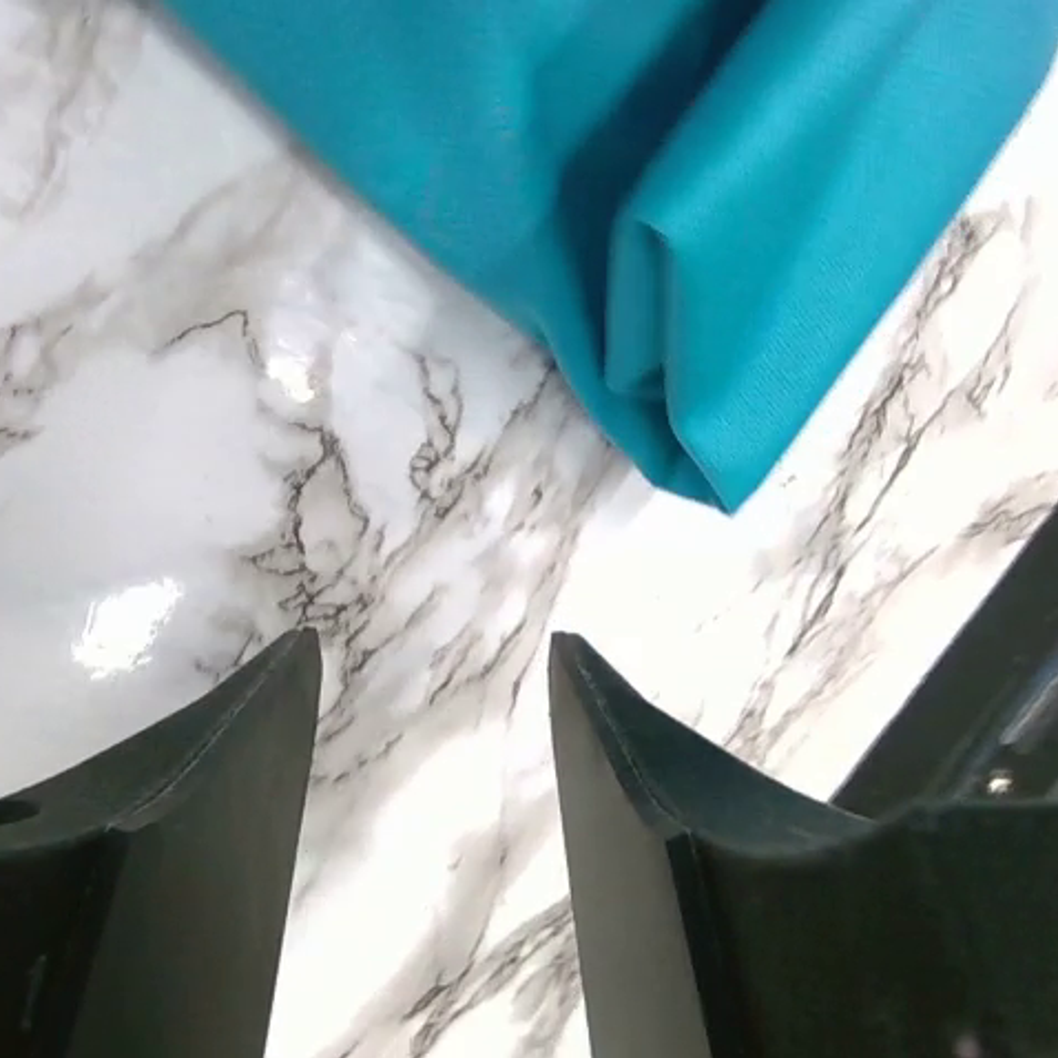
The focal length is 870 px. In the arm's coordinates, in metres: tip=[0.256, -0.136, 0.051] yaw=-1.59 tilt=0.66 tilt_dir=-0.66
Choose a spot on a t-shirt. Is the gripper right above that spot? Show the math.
T-shirt: at (731, 244)
Going straight down, the gripper lands at: (361, 569)
Gap right in the picture ≈ 0.052 m
Gap up in the picture ≈ 0.066 m
Picture right, in the arm's axes = (cos(yaw), sin(yaw)) = (cos(-1.59), sin(-1.59)) = (-0.019, -1.000)
Picture up, in the arm's axes = (-sin(yaw), cos(yaw)) = (1.000, -0.019)
Move = gap right × picture right + gap up × picture up = 0.052 × (-0.019, -1.000) + 0.066 × (1.000, -0.019) = (0.065, -0.053) m
New position = tip + move = (0.256, -0.136) + (0.065, -0.053) = (0.321, -0.189) m
Distance to move = √(0.065² + (-0.053)²) = 0.084 m
Lined up (within 0.02 m)? 0.084 ≥ 0.02, so no
